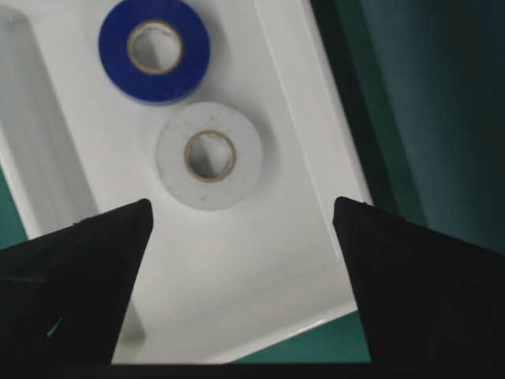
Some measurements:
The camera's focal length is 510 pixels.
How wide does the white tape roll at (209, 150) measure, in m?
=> 0.075 meters.
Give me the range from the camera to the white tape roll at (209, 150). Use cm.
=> 36.4 centimeters.
